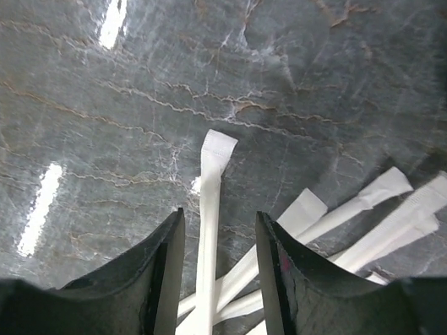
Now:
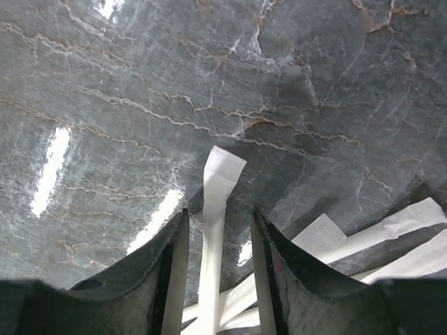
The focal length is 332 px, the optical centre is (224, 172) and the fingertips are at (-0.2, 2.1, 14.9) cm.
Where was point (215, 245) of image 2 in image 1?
[212, 229]
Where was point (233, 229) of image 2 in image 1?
[227, 211]
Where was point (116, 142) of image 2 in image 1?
[124, 129]
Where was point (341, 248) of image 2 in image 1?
[325, 222]
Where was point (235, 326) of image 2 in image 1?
[231, 316]
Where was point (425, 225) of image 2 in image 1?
[394, 194]
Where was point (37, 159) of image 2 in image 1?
[52, 149]
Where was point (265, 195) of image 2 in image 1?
[255, 175]
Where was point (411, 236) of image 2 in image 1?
[384, 205]
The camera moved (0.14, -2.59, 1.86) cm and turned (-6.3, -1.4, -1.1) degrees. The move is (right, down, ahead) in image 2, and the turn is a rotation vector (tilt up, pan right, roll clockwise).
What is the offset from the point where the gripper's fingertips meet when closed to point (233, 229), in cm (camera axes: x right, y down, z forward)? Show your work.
Same point in image 1: (227, 211)
Lens distortion: small
Without the rotation = (227, 211) rotated by (6.3, 1.4, 1.1) degrees = (235, 174)
Parallax in y = 174 - 229 = -55 px
Pixels from centre = 174 - 172 = 2 px
Depth = (focal length × move down - pixels from centre × move ahead) / parallax = (332 × (-2.59) - 2 × 1.86) / (-55) = (-859.88 - 3.72) / (-55) = -863.6 / (-55) = 15.7 cm
Right of the camera = (x - centre x) × depth / focal length = (233 - 224) × 15.7 / 332 = 0.4 cm
Down from the camera = (y - centre y) × depth / focal length = (229 - 172) × 15.7 / 332 = 2.7 cm
Offset = (right, down, depth) - fingertips = (0.4, 2.7, 15.7) - (-0.2, 2.1, 14.9) = (0.6, 0.6, 0.8) cm
Between the fingers? maybe
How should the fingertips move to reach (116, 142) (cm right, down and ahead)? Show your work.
Same point in image 1: (124, 129)
Lens distortion: small
Without the rotation = (124, 129) rotated by (6.3, 1.4, 1.1) degrees = (132, 90)
Parallax in y = 90 - 142 = -52 px
Pixels from centre = 90 - 172 = -82 px
Depth = (focal length × move down - pixels from centre × move ahead) / parallax = (332 × (-2.59) - (-82) × 1.86) / (-52) = (-859.88 - (-152.52)) / (-52) = -707.36 / (-52) = 13.6 cm
Right of the camera = (x - centre x) × depth / focal length = (116 - 224) × 13.6 / 332 = -4.4 cm
Down from the camera = (y - centre y) × depth / focal length = (142 - 172) × 13.6 / 332 = -1.2 cm
Offset = (right, down, depth) - fingertips = (-4.4, -1.2, 13.6) - (-0.2, 2.1, 14.9) = (-4.2, -3.3, -1.3) cm
Between the fingers? no
